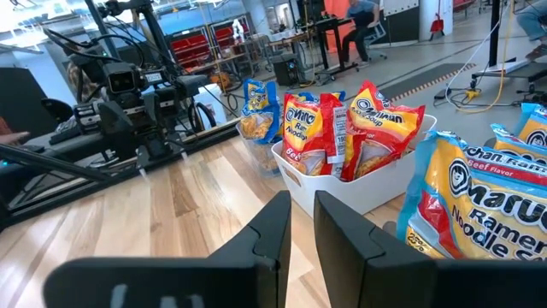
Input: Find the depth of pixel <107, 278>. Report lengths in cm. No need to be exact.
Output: about 4cm
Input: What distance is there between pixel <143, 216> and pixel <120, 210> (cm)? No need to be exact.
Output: about 7cm
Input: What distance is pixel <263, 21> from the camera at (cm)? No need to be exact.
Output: about 406cm
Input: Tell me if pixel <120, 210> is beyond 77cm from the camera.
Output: no
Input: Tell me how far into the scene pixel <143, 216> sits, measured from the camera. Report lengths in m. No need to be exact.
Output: about 0.46m
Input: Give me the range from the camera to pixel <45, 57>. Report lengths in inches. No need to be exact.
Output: about 121in
